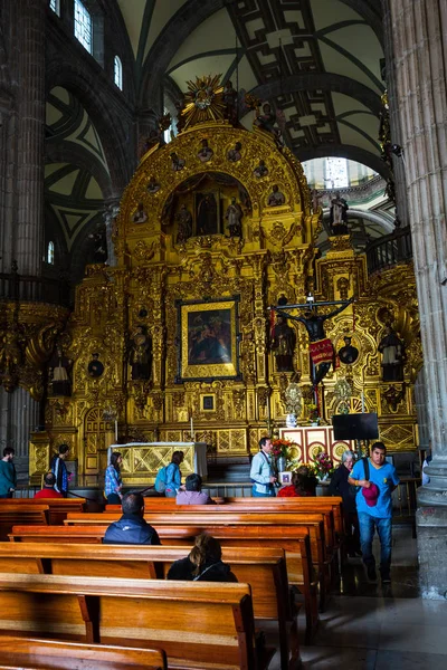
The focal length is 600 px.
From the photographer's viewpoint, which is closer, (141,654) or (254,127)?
(141,654)

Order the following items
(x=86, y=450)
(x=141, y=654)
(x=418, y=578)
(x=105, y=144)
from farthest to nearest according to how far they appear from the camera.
1. (x=105, y=144)
2. (x=86, y=450)
3. (x=418, y=578)
4. (x=141, y=654)

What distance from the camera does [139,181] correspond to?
17375 mm

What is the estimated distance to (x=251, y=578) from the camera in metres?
3.77

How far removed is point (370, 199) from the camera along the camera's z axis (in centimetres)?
3391

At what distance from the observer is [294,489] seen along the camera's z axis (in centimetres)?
748

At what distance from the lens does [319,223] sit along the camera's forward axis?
1580 centimetres

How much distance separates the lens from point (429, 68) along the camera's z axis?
7.04 meters

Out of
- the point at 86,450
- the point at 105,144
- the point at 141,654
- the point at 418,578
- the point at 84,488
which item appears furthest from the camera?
the point at 105,144

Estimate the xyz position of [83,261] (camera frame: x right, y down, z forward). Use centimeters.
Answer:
(-702, -366, 3027)

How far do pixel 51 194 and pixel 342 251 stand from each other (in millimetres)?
17264

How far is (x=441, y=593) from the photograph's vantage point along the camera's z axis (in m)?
5.63

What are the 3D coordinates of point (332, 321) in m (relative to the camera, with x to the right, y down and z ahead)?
(2.69, -0.34, 14.91)

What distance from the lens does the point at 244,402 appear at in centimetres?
1520

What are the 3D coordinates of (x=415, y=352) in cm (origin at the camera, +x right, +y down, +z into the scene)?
(437, 39, 1378)

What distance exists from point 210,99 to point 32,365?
8949mm

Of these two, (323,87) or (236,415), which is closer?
(236,415)

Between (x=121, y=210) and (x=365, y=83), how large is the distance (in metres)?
12.8

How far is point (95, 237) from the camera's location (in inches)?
736

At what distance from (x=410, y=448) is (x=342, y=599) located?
8576 mm

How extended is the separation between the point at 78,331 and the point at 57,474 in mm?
6769

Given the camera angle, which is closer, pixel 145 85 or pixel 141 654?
pixel 141 654

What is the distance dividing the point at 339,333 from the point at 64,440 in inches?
301
